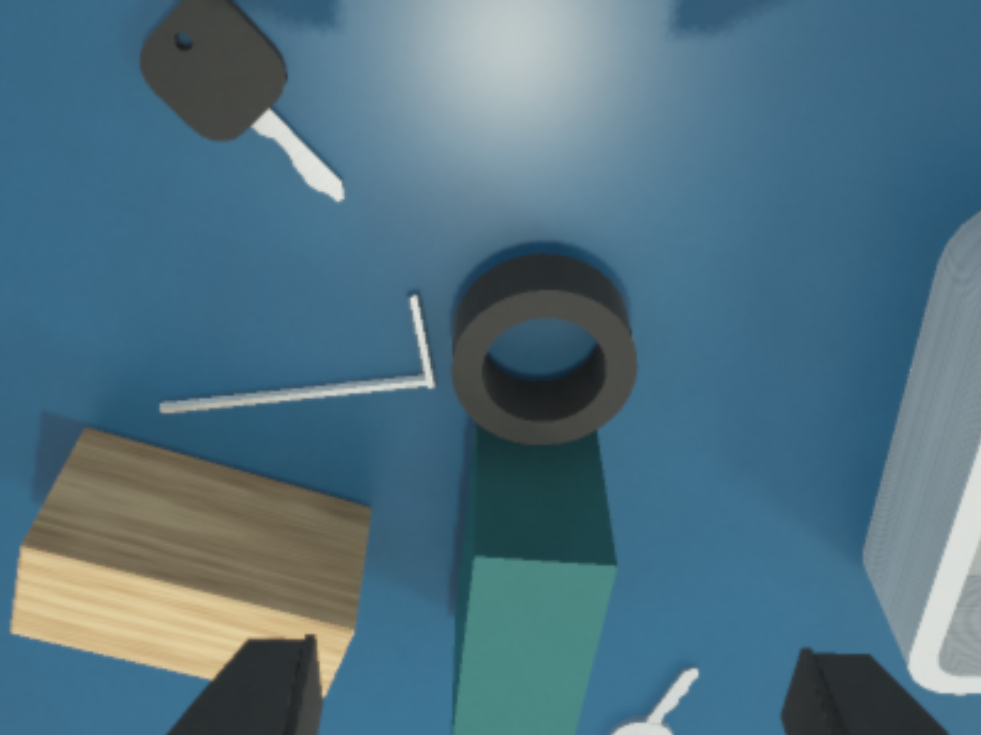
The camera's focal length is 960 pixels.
How should I move, left or right, to get my gripper in line with the hex key at pixel (330, 389)?

From what I can see, left.

Does the roll of tape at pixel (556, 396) appear on the left or right relative to the tool tip?

Right!

Need the left-right offset of the key at pixel (650, 726) wrt the fingertips.

Probably 2.1 inches right.

I wonder which is closer to the gripper fingertips, the block at pixel (185, 561) or the block at pixel (529, 596).

The block at pixel (529, 596), it's closer.

Looking at the image, is the key at pixel (227, 82) situated on the gripper's left or right?

That's left.

Would moving the gripper 3 inches in its pointing direction leave it still before the key at pixel (227, 82)? Yes or no?

Yes

how far the spot at pixel (667, 227) from gripper fingers

I'd put it at 6.1 inches.

